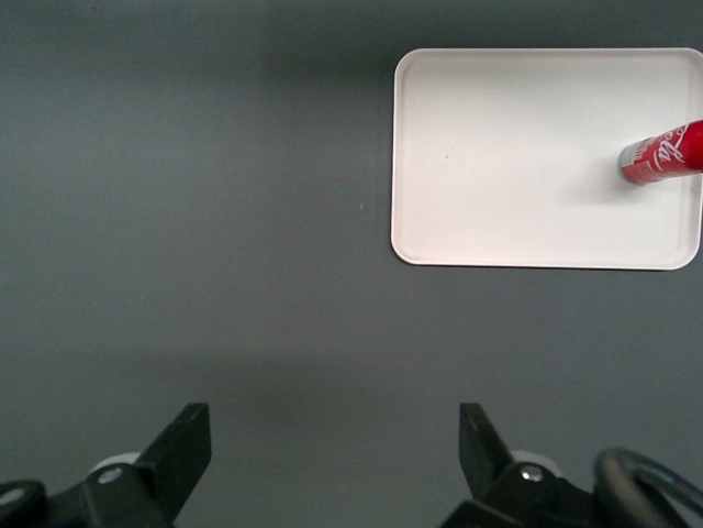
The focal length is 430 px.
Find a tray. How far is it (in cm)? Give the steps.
Pixel: (511, 136)
Edges: (545, 266), (548, 50)
Span in the image = √((548 − 545)² + (266 − 50)²) = 216 px
Actual span ≈ 26.8 cm
Depth = focal length × actual span / span in the image = 430 × 26.8 / 216 = 53.4 cm
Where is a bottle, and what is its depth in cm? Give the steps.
Pixel: (672, 154)
Edges: (658, 137), (671, 177)
Span in the image = √((671 − 658)² + (177 − 137)²) = 42 px
Actual span ≈ 4.5 cm
Depth = focal length × actual span / span in the image = 430 × 4.5 / 42 = 46.1 cm
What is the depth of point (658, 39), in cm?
51.0
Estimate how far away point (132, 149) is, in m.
0.554
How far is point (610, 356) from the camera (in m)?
0.537
